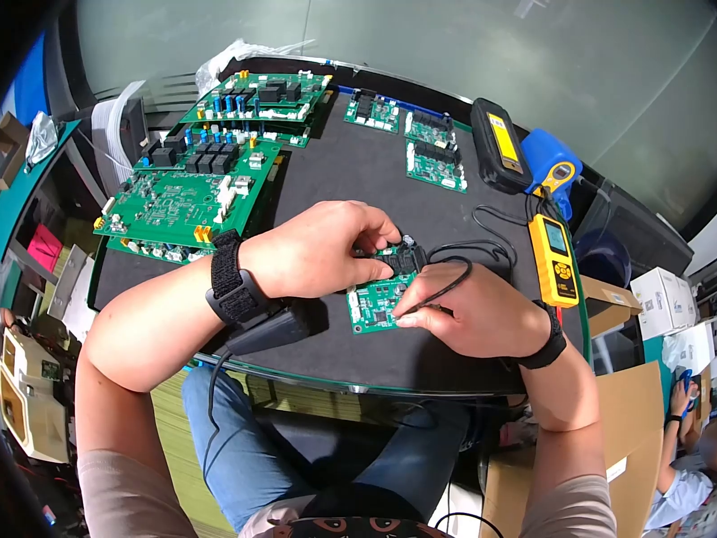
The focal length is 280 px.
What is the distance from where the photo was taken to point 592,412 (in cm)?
20.1

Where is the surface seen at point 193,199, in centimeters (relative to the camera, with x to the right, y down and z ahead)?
(-17.4, -7.2, 24.4)

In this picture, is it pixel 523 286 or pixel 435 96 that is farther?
pixel 435 96

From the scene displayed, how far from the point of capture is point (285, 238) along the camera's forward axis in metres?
0.183

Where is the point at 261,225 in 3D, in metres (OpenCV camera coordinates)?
(-0.104, -0.046, 0.279)

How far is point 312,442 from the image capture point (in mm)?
550

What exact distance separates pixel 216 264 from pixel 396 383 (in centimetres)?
18.7

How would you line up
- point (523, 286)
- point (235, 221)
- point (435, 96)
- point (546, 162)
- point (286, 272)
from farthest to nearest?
point (435, 96) > point (546, 162) > point (523, 286) > point (235, 221) > point (286, 272)

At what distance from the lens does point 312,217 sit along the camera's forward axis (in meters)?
0.194

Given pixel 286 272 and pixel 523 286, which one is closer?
pixel 286 272

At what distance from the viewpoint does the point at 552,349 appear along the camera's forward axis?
18.7 centimetres

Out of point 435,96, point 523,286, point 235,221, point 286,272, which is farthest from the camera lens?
point 435,96

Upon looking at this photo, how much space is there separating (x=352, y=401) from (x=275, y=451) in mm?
559

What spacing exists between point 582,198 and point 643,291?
18.39 inches

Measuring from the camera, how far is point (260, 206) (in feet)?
0.946

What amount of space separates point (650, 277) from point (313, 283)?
915 mm

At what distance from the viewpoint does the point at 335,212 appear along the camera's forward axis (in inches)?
7.87

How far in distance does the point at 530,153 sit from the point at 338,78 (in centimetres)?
54.5

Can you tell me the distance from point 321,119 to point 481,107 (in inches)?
12.28

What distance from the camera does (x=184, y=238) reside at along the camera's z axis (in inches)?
8.74

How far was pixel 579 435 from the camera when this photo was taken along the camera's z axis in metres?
0.201

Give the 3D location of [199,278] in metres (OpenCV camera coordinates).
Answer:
(-0.106, 0.006, 0.161)
